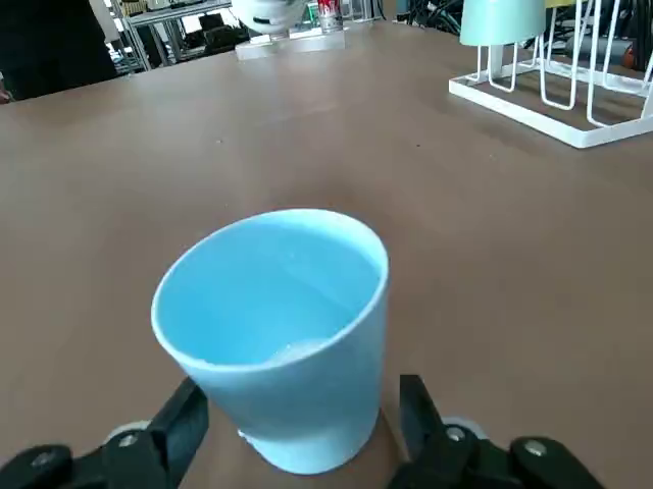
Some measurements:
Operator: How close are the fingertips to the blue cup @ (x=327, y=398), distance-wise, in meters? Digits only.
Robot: 0.040
